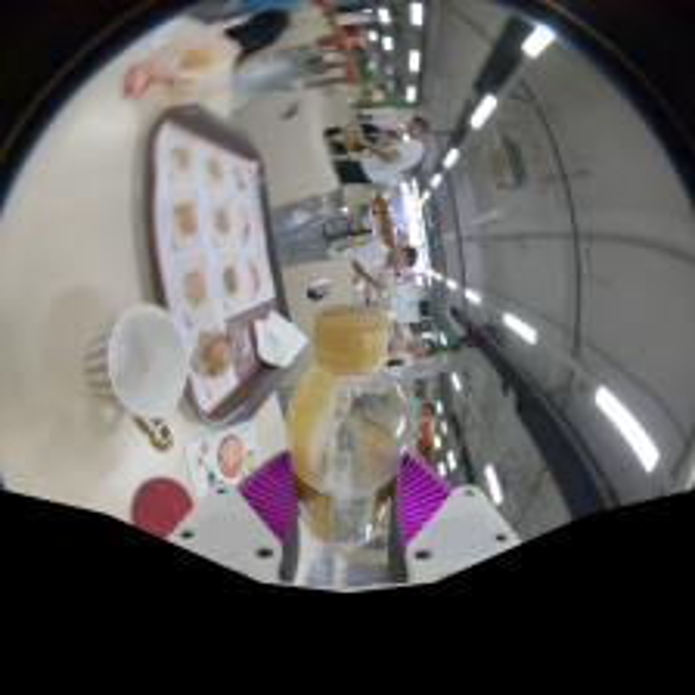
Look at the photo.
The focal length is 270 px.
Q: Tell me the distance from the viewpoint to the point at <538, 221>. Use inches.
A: 122.4 in
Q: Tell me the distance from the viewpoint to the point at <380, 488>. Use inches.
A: 3.9 in
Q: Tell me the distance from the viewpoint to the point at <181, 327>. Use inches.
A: 9.8 in
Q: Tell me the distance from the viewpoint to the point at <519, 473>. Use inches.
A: 171.7 in
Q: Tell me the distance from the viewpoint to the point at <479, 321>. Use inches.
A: 254.6 in
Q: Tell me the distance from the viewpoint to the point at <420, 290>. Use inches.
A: 284.7 in
